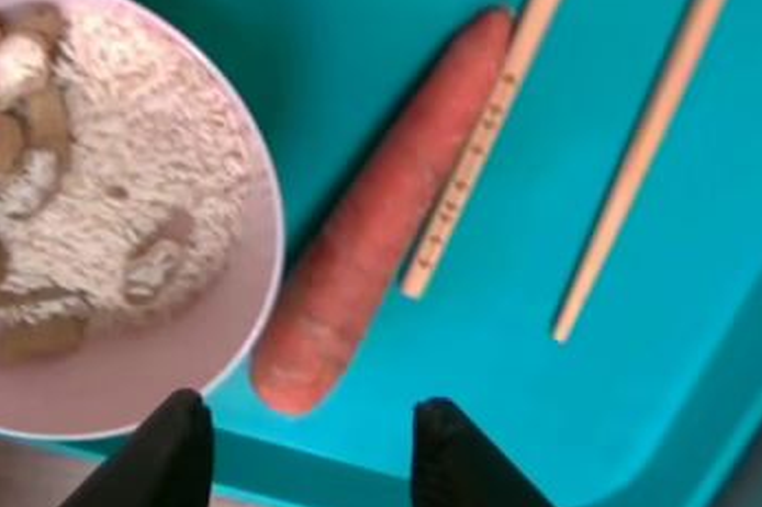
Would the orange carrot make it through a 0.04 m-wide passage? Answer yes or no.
Yes
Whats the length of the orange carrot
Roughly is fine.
0.13 m
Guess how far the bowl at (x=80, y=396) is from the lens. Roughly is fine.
0.19 m
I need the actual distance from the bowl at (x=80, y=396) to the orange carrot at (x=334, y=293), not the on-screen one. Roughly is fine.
0.07 m
